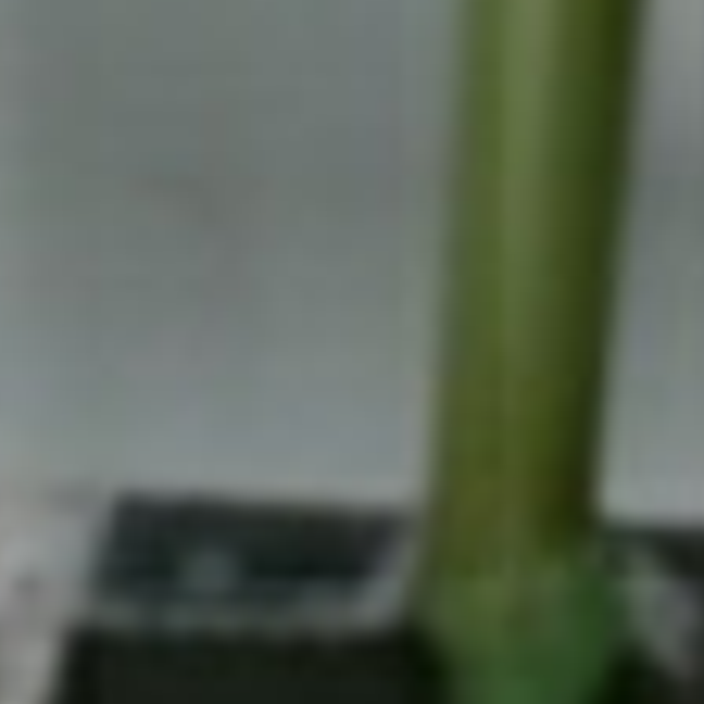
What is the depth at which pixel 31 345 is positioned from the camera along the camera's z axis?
19.7 cm

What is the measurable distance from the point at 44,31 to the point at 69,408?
0.040 metres

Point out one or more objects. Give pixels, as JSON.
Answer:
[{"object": "stem", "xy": [546, 169]}]

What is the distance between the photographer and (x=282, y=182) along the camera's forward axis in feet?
0.617

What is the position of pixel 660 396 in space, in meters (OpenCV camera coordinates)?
(0.032, 0.005, 0.195)

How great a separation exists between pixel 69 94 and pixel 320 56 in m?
0.025

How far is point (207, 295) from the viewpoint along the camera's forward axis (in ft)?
0.634

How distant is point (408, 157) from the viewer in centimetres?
18.6

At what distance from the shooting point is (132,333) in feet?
0.641

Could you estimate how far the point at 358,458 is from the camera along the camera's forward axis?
0.654ft

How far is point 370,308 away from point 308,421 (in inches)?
0.57

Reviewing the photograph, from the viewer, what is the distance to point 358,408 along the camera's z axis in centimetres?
19.7

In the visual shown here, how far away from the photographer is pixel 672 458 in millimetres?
197

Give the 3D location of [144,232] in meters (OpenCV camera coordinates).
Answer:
(-0.021, -0.012, 0.191)
